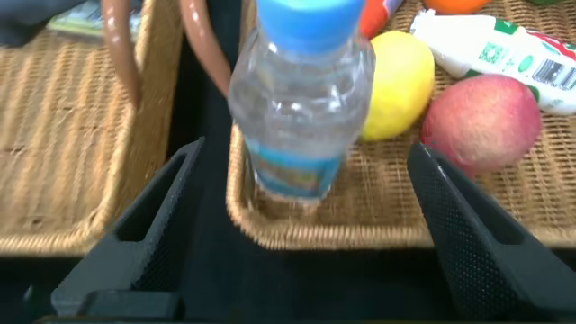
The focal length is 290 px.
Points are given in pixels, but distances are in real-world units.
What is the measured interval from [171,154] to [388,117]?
0.581 ft

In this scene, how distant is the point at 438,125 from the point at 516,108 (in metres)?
0.04

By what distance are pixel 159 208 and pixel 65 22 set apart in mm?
275

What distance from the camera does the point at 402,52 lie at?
0.20 meters

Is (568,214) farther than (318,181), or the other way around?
(568,214)

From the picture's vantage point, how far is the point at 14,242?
0.537ft

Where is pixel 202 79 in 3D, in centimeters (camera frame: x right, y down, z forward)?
(-7.9, -8.1, 27.5)

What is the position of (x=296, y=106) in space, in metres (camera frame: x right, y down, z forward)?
(0.004, -0.022, 0.109)

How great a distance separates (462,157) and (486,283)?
0.471 ft

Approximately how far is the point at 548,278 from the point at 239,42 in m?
0.28

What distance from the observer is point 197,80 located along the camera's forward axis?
0.28m

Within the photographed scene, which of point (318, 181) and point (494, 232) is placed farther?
point (318, 181)

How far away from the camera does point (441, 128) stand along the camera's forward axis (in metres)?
0.20

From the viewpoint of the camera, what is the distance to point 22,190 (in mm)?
231

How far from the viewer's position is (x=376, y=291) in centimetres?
21.4

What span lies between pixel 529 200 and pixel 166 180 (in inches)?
10.69

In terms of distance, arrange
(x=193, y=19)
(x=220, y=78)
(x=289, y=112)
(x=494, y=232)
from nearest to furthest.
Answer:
(x=494, y=232) < (x=289, y=112) < (x=193, y=19) < (x=220, y=78)

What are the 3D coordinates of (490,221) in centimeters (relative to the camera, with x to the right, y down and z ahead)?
(6.3, 1.7, 8.9)

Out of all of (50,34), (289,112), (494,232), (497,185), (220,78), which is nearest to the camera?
(494,232)

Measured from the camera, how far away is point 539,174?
239mm

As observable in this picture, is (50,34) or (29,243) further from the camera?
(50,34)

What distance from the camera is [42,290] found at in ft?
0.70

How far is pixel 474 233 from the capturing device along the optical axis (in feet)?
0.28
